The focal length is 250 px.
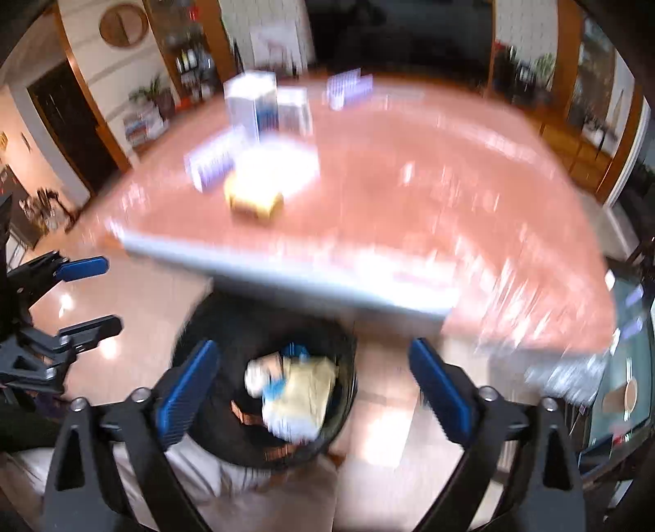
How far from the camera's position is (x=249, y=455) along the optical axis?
224 millimetres

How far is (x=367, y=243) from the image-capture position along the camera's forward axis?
0.177 m

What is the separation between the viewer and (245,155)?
24.6 cm

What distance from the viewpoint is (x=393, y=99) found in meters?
0.325

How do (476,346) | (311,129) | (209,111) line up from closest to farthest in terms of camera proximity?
(476,346) < (311,129) < (209,111)

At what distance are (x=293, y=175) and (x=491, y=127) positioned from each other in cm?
31.3

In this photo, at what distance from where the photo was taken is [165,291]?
1092 mm

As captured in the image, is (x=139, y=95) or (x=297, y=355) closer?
(x=297, y=355)

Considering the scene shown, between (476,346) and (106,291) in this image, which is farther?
(106,291)

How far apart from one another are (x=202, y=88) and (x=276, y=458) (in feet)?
8.137

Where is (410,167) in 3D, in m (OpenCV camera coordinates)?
(0.092, -0.106, 0.217)

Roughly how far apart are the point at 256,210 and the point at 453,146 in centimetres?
23.2

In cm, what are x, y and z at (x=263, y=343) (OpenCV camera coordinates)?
(-9.0, 11.4, 41.4)

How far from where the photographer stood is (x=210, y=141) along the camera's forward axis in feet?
1.065

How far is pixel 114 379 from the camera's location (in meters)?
0.871

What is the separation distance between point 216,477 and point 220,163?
1.265 feet

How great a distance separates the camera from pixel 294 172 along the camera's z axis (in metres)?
0.235

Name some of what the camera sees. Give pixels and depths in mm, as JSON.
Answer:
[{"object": "white paper wad", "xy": [256, 377], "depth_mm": 394}, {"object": "reddish-brown table", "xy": [409, 197], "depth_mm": 196}, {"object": "yellow wrapper", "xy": [307, 389], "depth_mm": 318}, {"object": "black-lined trash bin", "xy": [205, 327], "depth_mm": 326}]
